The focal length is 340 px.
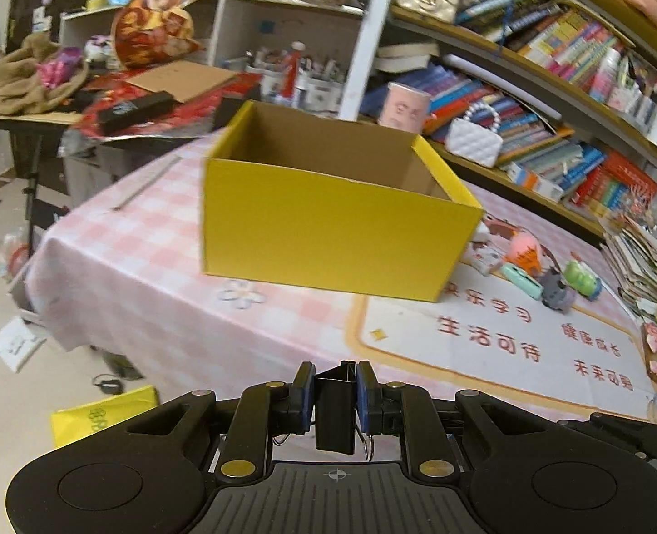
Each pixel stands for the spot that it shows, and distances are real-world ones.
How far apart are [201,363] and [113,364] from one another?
0.822 m

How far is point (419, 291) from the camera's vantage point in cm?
34.0

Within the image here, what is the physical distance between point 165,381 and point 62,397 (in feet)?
2.686

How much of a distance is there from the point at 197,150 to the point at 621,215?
0.965 meters

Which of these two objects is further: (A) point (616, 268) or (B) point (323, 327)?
(A) point (616, 268)

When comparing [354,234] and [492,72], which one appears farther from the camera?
[492,72]

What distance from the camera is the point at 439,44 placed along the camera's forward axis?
65.9 centimetres

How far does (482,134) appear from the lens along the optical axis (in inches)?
26.83

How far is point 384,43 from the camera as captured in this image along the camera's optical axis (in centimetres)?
68.2

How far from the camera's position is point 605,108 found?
20.70 inches

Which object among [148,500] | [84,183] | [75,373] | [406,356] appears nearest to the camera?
[148,500]

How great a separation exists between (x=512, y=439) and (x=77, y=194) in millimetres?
1596

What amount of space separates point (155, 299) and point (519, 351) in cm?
38.3

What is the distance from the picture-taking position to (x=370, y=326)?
30.9 centimetres

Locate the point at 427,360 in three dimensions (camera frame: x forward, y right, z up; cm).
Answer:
(29.0, 9.0, -8.4)

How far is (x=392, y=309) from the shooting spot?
13.07 inches

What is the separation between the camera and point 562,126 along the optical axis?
67.8 cm

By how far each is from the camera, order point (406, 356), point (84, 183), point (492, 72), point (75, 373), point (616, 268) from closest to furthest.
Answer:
point (406, 356)
point (616, 268)
point (492, 72)
point (75, 373)
point (84, 183)

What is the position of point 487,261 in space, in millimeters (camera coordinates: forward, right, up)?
(427, 217, 9)

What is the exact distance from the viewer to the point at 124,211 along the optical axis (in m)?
0.358

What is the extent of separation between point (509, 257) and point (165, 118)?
2.179 ft

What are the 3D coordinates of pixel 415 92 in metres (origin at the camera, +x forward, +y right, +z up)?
(0.560, 0.158, 0.329)

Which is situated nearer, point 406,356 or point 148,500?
point 148,500
